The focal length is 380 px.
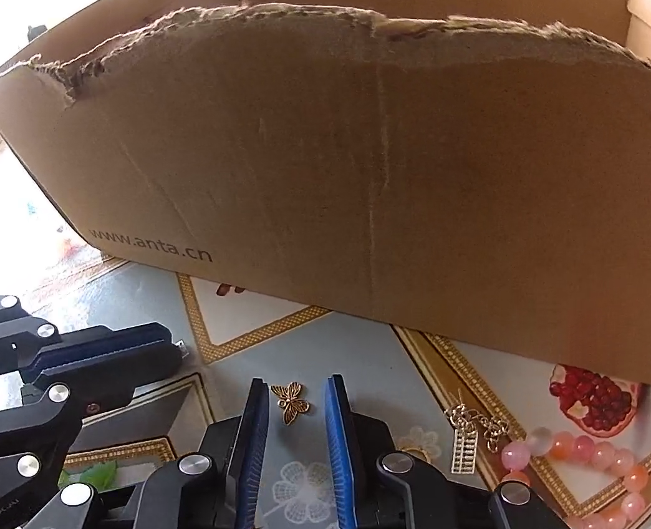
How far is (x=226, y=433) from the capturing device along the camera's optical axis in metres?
0.08

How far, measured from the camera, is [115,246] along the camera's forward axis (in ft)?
0.54

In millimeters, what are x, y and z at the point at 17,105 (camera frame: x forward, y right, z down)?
(92, -104, -59)

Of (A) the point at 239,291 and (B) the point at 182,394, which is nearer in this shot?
(B) the point at 182,394

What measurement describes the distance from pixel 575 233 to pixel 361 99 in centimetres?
5.4

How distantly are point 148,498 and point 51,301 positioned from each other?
0.516 ft

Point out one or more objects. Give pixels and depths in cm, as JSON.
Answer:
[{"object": "printed pomegranate", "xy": [593, 397], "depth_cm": 10.9}, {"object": "small gold butterfly charm", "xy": [290, 400], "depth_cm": 12.4}, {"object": "torn cardboard box", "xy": [412, 176], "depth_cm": 7.8}, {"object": "little ladder-shaped pendant", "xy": [467, 438], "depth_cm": 10.8}, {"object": "patterned tablecloth", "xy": [338, 350], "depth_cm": 13.4}]

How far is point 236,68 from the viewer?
6.7 cm

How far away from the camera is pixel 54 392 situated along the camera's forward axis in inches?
3.58

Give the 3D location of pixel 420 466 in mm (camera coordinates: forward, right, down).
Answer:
(72, 21, 43)

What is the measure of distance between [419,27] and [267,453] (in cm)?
12.2

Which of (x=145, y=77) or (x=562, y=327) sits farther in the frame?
(x=562, y=327)

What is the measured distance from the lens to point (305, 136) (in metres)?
0.08

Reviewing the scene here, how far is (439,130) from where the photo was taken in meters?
0.07

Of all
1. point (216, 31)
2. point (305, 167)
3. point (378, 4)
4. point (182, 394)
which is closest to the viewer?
point (216, 31)

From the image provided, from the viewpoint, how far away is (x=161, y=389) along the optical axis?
13.1 centimetres

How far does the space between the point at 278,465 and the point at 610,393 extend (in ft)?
0.41

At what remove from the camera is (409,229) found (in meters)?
0.09
